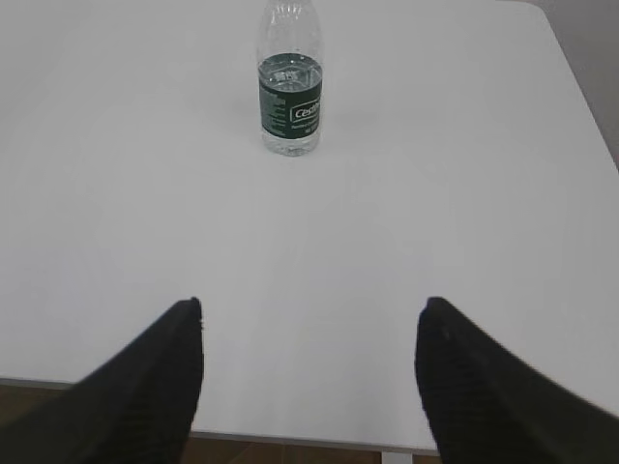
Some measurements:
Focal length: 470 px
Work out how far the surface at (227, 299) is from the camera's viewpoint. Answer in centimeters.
37.2
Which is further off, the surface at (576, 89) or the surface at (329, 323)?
surface at (576, 89)
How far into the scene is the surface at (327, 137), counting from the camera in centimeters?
49.4
